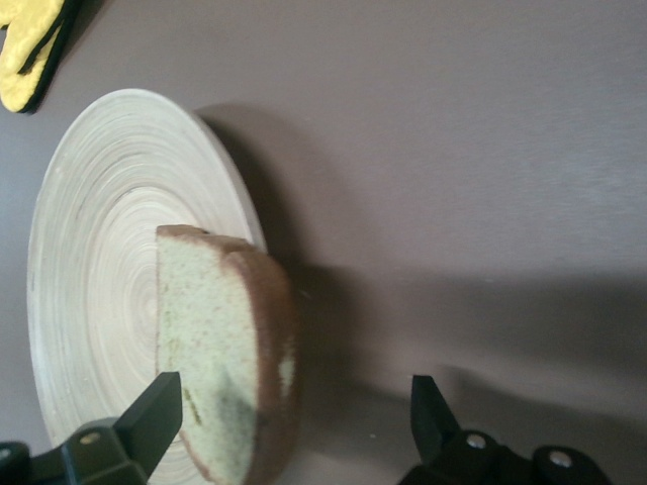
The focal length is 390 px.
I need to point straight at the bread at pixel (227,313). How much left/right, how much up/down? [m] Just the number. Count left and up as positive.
[0.028, 0.033]
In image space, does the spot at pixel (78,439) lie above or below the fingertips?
below
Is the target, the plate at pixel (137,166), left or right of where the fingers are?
left
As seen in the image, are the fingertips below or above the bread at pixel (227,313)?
below
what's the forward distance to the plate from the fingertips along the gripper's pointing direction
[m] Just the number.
0.123
